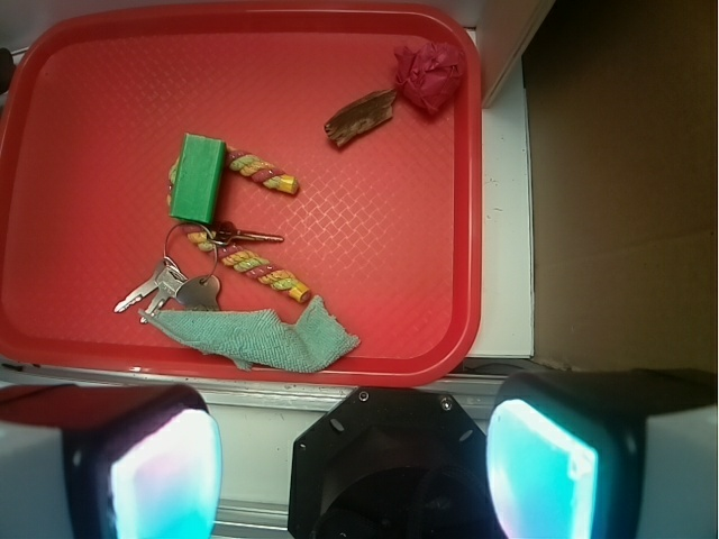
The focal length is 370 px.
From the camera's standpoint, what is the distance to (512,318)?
0.940ft

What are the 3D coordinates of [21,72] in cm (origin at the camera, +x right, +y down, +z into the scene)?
(-28.9, -18.3, 29.7)

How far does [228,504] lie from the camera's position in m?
0.272

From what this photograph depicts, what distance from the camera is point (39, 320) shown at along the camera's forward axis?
11.23 inches

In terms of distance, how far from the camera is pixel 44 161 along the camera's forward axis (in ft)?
0.978

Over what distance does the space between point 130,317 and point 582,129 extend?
0.350 metres

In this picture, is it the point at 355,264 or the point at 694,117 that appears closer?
the point at 694,117

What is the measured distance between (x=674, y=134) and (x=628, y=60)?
0.058 metres

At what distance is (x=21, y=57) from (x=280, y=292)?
13.58 inches

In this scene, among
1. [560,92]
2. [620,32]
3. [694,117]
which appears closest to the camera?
[694,117]

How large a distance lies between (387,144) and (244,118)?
118mm

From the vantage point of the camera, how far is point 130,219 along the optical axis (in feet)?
0.957

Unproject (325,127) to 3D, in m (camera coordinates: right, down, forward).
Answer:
(-0.013, -0.114, 0.284)

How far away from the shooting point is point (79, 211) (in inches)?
11.54

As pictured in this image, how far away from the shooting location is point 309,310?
27.8cm

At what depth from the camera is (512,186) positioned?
0.971 ft

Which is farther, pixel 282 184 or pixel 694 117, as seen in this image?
pixel 282 184

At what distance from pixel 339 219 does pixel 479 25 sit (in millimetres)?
202

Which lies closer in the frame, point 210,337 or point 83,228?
point 210,337

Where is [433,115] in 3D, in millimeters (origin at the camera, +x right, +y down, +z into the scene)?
(74, -129, 296)

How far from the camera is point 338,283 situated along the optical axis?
0.285 meters

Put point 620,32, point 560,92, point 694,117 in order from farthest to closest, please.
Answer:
point 560,92 → point 620,32 → point 694,117

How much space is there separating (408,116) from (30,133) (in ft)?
1.078
